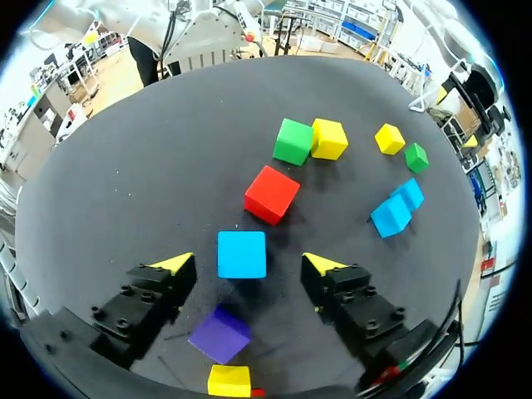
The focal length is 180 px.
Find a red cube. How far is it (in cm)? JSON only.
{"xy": [268, 197], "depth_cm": 12.0}
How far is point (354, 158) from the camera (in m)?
0.179
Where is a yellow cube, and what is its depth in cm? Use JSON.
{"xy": [329, 140], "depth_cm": 14.8}
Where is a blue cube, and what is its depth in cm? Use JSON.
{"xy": [241, 248], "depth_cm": 10.4}
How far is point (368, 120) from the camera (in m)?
0.214
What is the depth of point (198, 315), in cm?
10.8
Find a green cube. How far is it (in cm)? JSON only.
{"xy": [294, 137], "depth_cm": 14.4}
